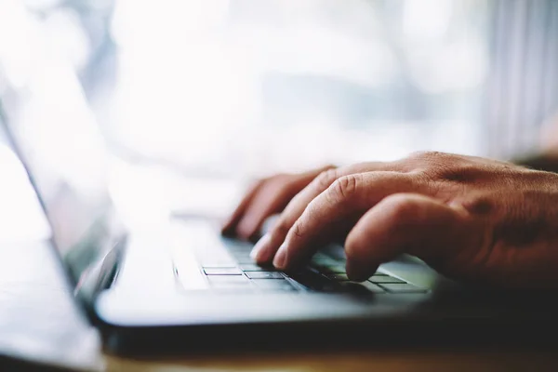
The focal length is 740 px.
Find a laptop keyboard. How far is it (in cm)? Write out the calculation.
Position in the image: (295, 281)
Opposite edges: (200, 264), (425, 290)
Size in pixels = √((425 − 200)² + (290 − 264)²) = 226 px
Physical size ≈ 11.5 cm
Depth = focal length × physical size ÷ size in pixels = 740 × 11.5 ÷ 226 = 37.7 cm
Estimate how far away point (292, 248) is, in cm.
38.0
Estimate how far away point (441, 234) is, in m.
0.342
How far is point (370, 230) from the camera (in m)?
0.335
